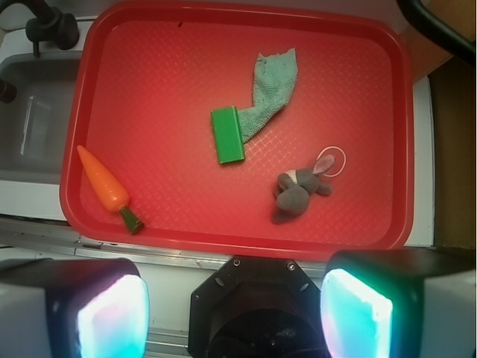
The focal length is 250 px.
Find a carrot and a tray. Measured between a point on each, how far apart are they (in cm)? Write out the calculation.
Carrot: at (104, 179), depth ≈ 28.1 cm
Tray: at (245, 236), depth ≈ 28.5 cm
Difference across the image ≈ 17.6 cm
Depth difference = 28.5 - 28.1 = 0.4 cm
Distance = sqrt(difference across the image^2 + depth difference^2) = sqrt(17.6^2 + 0.4^2) = 17.6 cm
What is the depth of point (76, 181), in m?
0.294
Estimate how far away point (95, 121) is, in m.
0.304
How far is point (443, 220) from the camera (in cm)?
28.3
